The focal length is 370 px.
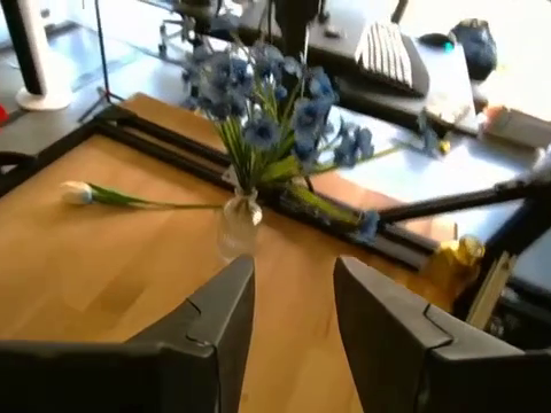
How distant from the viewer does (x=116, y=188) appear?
629 mm

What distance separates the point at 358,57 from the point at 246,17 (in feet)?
0.982

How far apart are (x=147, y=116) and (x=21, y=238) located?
37.2 cm

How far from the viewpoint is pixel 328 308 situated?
55.9 cm

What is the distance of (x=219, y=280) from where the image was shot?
0.285 ft

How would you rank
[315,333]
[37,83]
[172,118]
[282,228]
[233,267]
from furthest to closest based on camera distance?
[37,83], [172,118], [282,228], [315,333], [233,267]

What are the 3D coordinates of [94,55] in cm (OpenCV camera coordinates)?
(-139.3, -116.2, 276.9)

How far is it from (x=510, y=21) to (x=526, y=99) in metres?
0.680

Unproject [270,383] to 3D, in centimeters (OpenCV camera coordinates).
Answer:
(-0.7, 22.1, 46.0)

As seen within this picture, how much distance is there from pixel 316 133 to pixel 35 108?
7.878ft

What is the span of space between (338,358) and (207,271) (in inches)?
8.73

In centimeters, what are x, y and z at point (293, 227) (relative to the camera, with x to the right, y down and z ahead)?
(3.0, 3.8, 65.9)

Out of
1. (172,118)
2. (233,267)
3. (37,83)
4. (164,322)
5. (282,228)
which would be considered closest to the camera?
(164,322)

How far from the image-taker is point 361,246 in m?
0.659

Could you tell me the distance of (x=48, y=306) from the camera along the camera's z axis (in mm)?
457

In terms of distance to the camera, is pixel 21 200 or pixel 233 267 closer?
pixel 233 267

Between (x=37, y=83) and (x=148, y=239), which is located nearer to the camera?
(x=148, y=239)

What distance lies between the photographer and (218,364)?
6.4 cm

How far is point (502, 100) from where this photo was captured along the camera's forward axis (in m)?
3.364

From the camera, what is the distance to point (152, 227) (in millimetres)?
586

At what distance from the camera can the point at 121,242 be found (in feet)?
1.814

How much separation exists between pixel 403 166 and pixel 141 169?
218.7cm

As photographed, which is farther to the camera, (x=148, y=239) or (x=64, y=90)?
(x=64, y=90)
